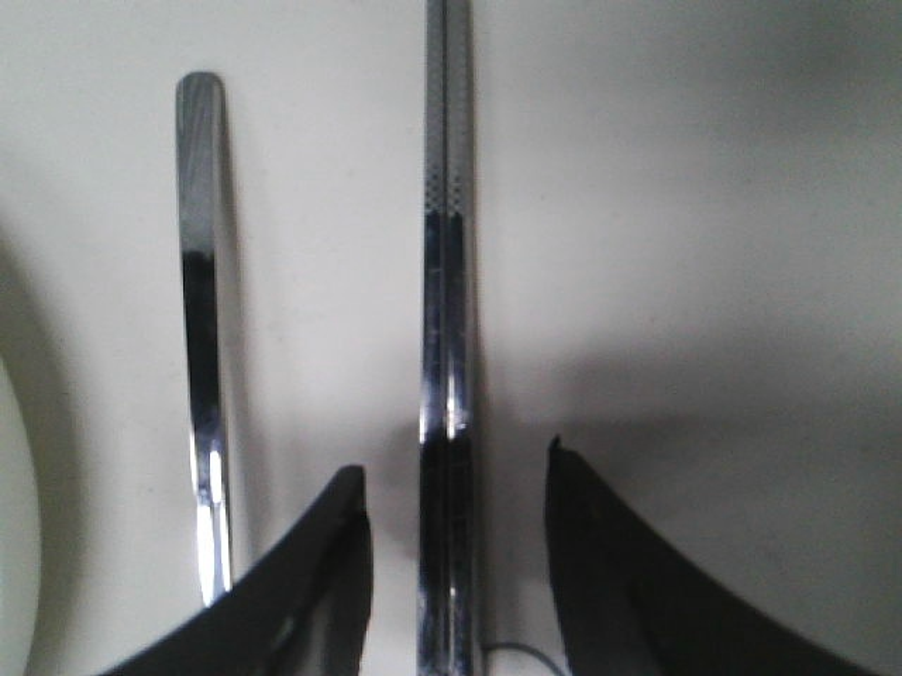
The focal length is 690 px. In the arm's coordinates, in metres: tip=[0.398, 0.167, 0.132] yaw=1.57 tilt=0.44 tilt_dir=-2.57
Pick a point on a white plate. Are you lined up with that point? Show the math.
White plate: at (20, 527)
Going straight down, the gripper lands at: (479, 495)
Gap right in the picture: about -0.093 m
Gap up in the picture: about -0.007 m
Picture right, in the arm's axes = (cos(yaw), sin(yaw)) = (cos(1.57), sin(1.57)) = (0.001, 1.000)
Picture up, in the arm's axes = (-sin(yaw), cos(yaw)) = (-1.000, 0.001)
Move = gap right * picture right + gap up * picture up = -0.093 * (0.001, 1.000) + (-0.007) * (-1.000, 0.001) = (0.007, -0.093) m
Goal = tip + move = (0.398, 0.167) + (0.007, -0.093) = (0.405, 0.074) m
Length of the move = sqrt(0.007^2 + (-0.093)^2) = 0.093 m
Lined up (within 0.02 m)? 0.093 >= 0.02, so no
